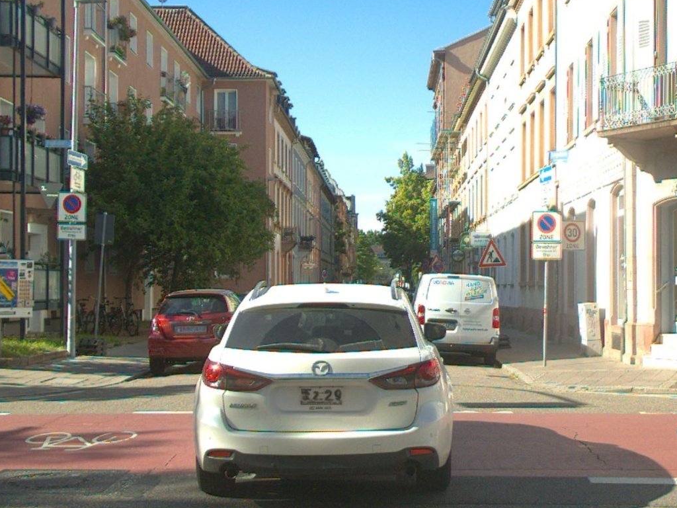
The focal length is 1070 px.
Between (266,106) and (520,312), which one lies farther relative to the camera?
(266,106)

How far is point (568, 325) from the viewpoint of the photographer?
1117 inches

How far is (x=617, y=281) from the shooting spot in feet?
74.8

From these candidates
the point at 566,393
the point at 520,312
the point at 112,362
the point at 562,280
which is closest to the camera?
the point at 566,393

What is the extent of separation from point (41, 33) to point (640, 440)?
20174 millimetres

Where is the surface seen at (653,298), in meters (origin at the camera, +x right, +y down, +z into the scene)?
(6.04, 0.81, 20.04)

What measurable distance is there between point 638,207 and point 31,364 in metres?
11.9

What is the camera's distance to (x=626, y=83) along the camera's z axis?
19.4m

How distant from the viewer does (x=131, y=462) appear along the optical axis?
9168 millimetres

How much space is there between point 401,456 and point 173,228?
26803mm

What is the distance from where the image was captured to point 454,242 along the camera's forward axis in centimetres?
6336

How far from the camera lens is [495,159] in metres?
47.4

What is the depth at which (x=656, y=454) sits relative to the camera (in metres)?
9.08

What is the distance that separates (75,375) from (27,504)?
39.9ft

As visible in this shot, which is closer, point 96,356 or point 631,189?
point 631,189

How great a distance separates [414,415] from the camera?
674 centimetres

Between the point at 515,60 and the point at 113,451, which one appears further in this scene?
the point at 515,60

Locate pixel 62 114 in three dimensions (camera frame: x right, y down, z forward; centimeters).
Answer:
(-847, -410, 3399)

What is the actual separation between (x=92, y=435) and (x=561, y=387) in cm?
885

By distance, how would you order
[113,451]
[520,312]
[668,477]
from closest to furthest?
[668,477] → [113,451] → [520,312]

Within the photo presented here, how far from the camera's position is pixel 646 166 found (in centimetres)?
2016

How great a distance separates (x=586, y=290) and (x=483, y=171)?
91.3 feet

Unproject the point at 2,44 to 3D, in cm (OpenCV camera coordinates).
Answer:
(-736, -438, 2443)
